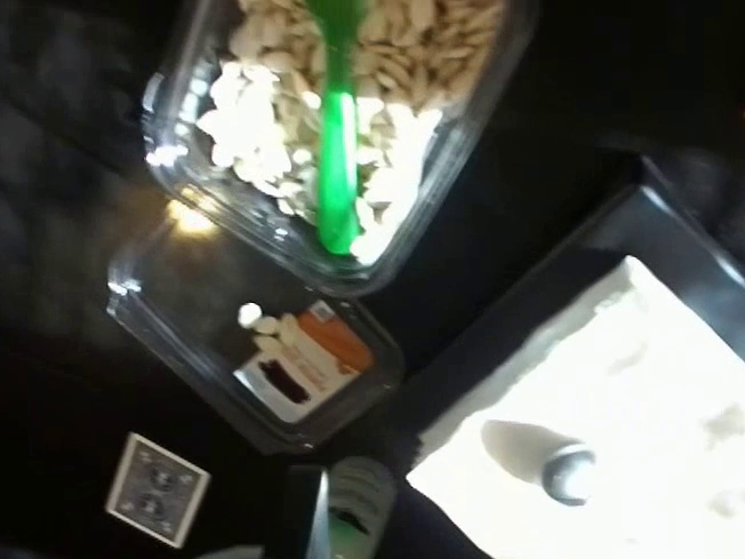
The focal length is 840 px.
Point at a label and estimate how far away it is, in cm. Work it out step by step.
Position in the image: (314, 353)
Opposite edges: (267, 317), (330, 398)
Apparent size = sqrt((330 - 267)**2 + (398 - 317)**2) = 103 px
Physical size ~ 6.5 cm
Distance from the camera = focal length * physical size / apparent size = 840 * 6.5 / 103 = 53.0 cm
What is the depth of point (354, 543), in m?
0.495
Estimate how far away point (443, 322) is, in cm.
50.1
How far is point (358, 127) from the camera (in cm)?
40.3
